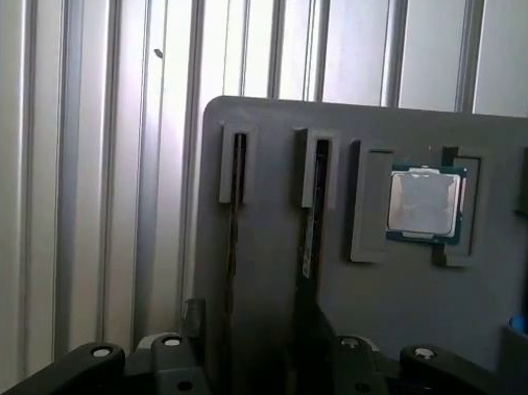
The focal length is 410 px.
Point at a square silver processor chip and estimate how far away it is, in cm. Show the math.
Pixel: (426, 194)
Edges: (422, 239), (428, 166)
Span in pixels = √((428 − 422)² + (239 − 166)²) = 73 px
Physical span ≈ 3.5 cm
Depth = focal length × physical span ÷ span in pixels = 410 × 3.5 ÷ 73 = 19.7 cm
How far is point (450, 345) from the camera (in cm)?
21.1
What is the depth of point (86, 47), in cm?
19.9
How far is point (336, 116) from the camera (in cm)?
19.8
